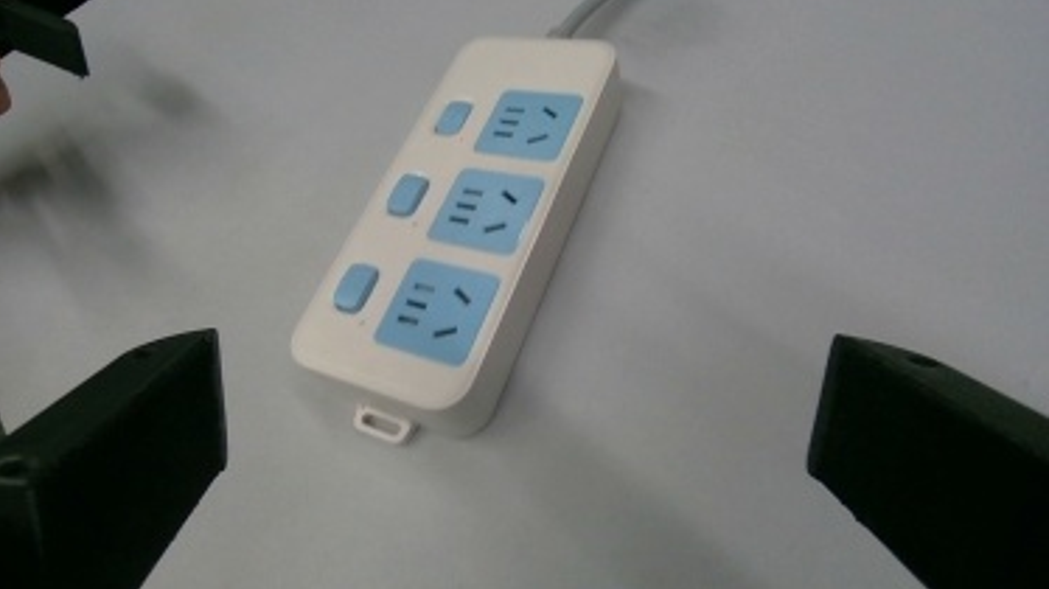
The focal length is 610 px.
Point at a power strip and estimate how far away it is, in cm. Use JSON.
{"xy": [422, 307], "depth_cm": 20.1}
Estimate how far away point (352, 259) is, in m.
0.222
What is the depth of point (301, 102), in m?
0.330
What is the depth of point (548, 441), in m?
0.196
